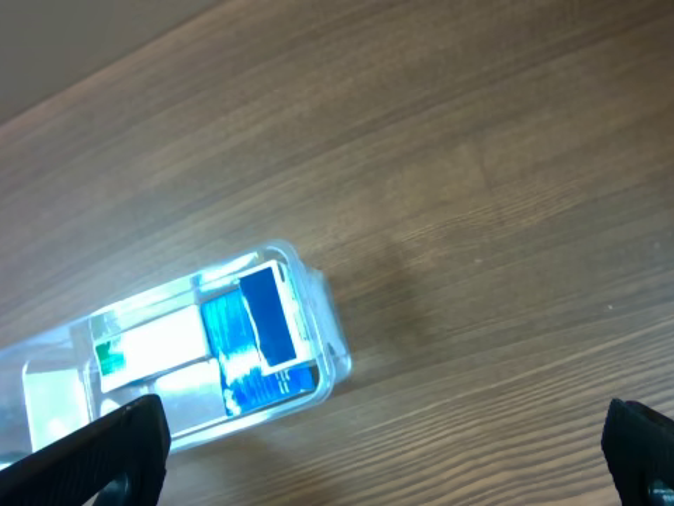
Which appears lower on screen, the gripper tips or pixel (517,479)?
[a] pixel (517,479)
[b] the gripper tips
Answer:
a
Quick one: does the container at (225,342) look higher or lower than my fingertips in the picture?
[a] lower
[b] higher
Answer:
b
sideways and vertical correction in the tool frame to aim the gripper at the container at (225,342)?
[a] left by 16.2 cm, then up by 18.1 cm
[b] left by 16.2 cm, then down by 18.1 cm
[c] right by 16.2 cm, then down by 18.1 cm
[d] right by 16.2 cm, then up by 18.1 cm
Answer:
b
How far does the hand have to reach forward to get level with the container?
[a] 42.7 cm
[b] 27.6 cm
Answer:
b
